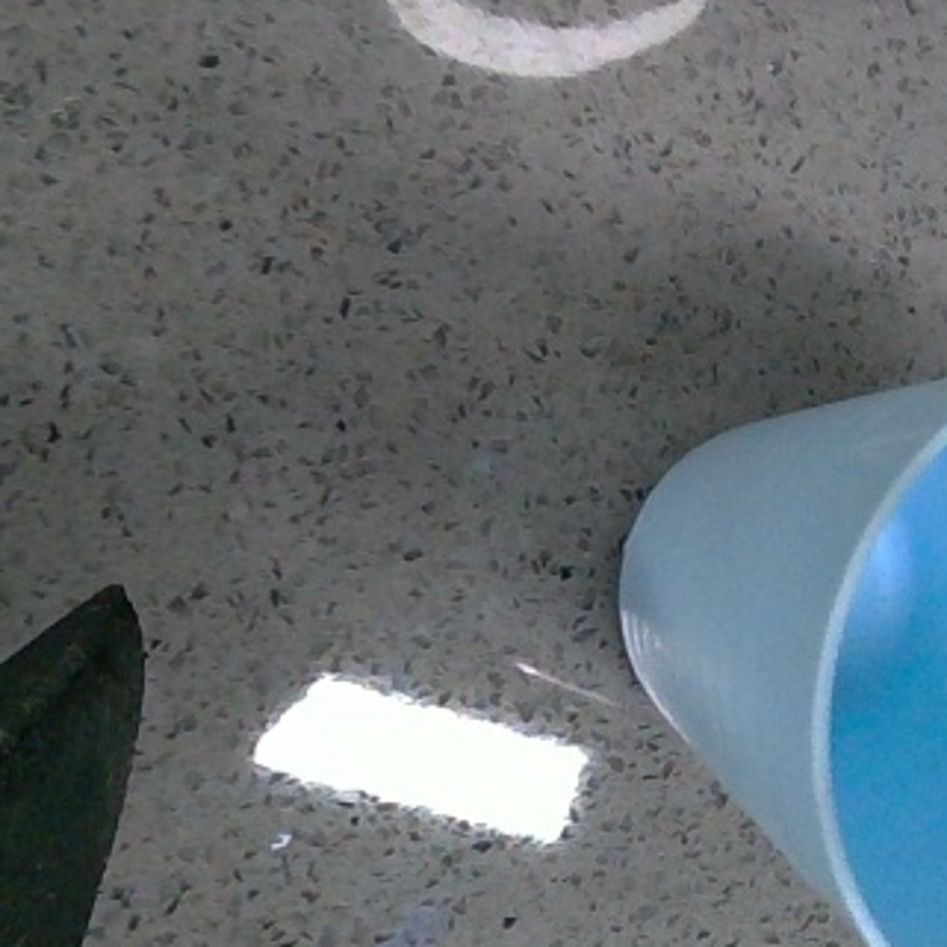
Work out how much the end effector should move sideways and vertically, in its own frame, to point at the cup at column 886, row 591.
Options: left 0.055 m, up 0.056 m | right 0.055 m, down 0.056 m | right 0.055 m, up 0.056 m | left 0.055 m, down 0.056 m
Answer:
right 0.055 m, down 0.056 m
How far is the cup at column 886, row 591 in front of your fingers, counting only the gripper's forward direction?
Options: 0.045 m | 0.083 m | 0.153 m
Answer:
0.083 m
